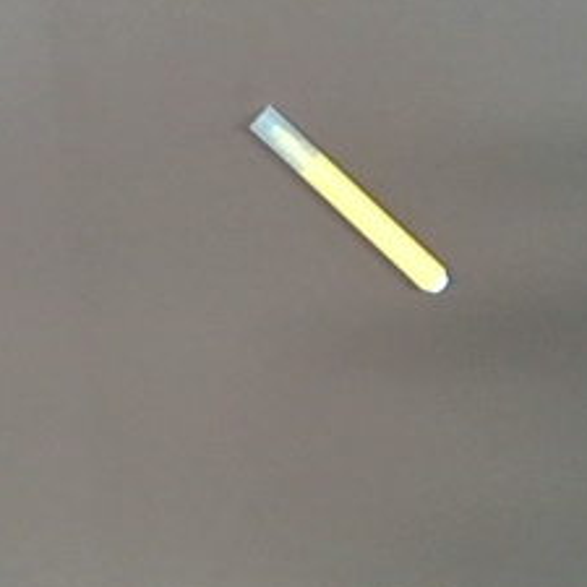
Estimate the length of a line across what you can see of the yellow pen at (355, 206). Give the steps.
Actual size ≈ 13.4 cm
Edges: (257, 115), (444, 289)
Size in pixels = √((444 − 257)² + (289 − 115)²) = 255 px
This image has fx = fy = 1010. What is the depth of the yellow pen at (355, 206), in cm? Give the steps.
Distance from the camera = focal length × actual size ÷ size in pixels = 1010 × 13.4 ÷ 255 = 53.1 cm
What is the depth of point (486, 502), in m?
0.564
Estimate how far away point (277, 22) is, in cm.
49.7
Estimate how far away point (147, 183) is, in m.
0.522
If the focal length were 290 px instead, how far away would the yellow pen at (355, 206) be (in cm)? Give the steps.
Distance from the camera = focal length × actual size ÷ size in pixels = 290 × 13.4 ÷ 255 = 15.2 cm
